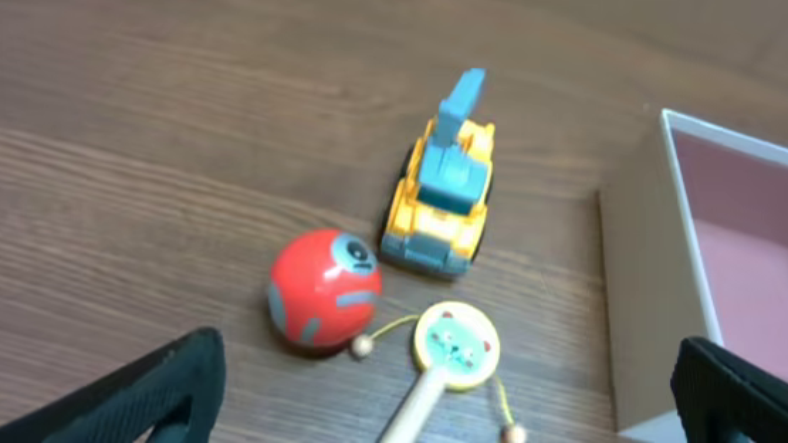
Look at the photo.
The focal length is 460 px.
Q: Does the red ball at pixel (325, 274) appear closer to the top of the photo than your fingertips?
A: yes
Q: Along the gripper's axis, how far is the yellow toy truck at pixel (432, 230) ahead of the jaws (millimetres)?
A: about 160 millimeters
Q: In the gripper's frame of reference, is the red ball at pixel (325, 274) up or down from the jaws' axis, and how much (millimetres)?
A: down: 61 millimeters
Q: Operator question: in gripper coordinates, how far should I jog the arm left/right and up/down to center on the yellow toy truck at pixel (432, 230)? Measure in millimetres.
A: left: 11 millimeters / down: 68 millimeters
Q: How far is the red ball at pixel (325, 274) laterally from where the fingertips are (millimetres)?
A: left: 60 millimeters
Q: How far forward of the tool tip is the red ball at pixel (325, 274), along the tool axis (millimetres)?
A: about 108 millimeters
